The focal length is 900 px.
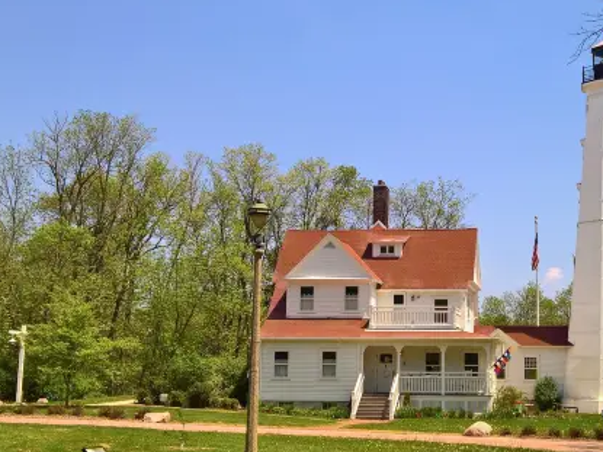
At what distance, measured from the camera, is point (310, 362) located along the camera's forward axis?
3817cm

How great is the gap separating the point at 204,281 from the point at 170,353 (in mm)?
5356

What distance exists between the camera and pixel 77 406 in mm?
33342

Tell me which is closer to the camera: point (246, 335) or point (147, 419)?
point (147, 419)

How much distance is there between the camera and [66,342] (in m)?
33.9

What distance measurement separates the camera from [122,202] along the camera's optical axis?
49.6m

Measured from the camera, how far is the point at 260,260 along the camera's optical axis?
50.7ft

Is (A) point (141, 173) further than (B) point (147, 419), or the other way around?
(A) point (141, 173)

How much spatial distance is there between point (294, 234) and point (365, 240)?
132 inches

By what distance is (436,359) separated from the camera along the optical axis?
3964cm

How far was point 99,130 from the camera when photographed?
162 feet

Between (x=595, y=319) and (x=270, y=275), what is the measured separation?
1984 cm

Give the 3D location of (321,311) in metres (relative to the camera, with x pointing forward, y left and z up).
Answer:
(39.97, -0.94, -3.71)

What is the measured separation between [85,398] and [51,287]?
21.0 feet

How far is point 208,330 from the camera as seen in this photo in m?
45.8

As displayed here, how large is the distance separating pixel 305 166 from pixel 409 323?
17652 mm

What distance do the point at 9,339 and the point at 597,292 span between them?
972 inches

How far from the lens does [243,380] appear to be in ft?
126

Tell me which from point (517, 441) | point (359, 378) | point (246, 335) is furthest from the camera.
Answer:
point (246, 335)

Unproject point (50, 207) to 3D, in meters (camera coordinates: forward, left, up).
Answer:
(50.58, 13.41, 1.10)

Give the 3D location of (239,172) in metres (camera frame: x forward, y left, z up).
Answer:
(51.68, 3.47, 3.07)

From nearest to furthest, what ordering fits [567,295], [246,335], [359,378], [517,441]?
[517,441], [359,378], [246,335], [567,295]

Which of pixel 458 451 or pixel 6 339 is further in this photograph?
pixel 6 339
